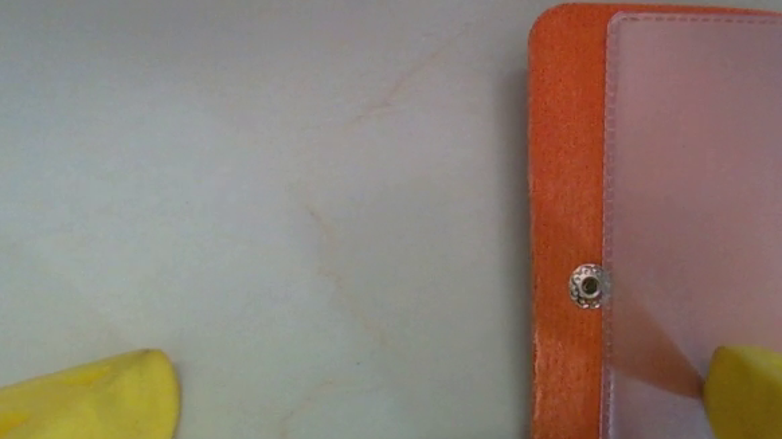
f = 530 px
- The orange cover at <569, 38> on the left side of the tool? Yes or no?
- no
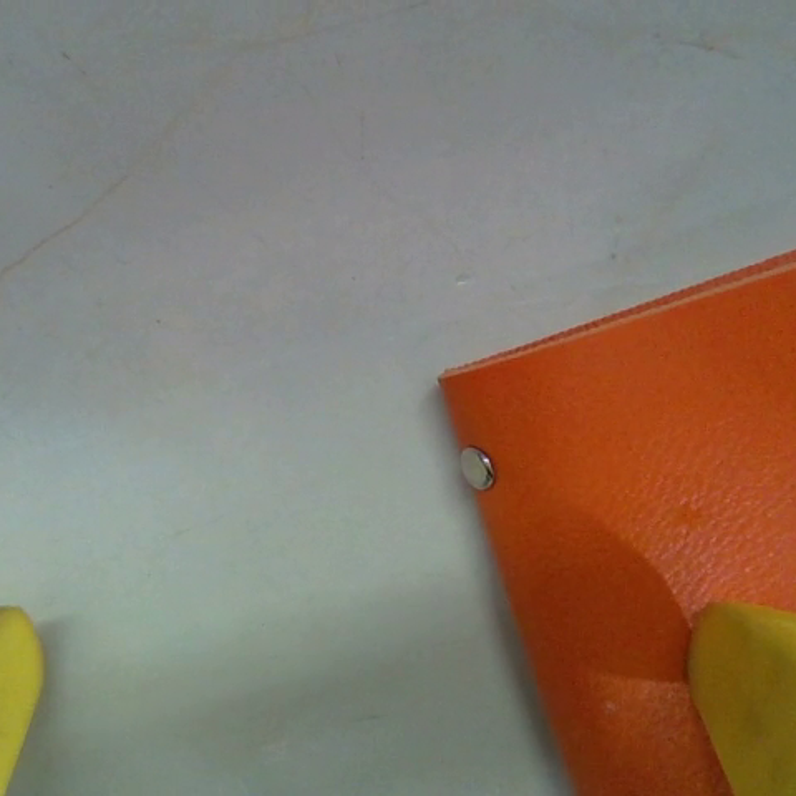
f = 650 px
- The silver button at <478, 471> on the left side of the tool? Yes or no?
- no
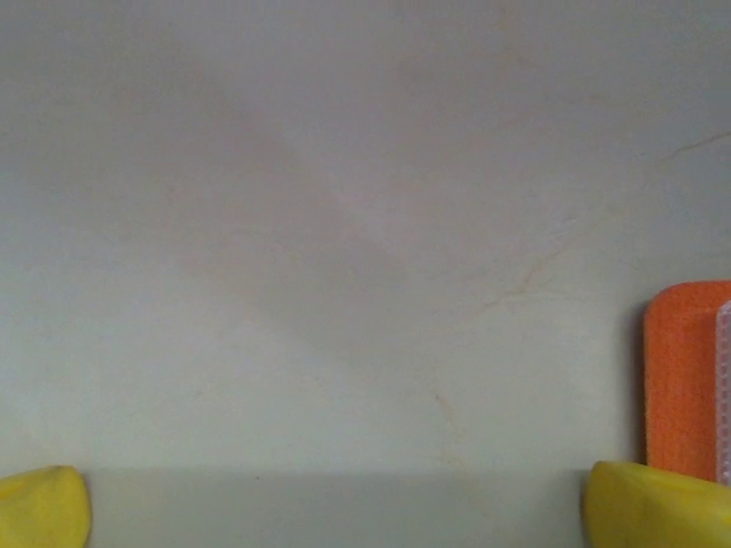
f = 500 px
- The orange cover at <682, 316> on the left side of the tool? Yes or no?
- no
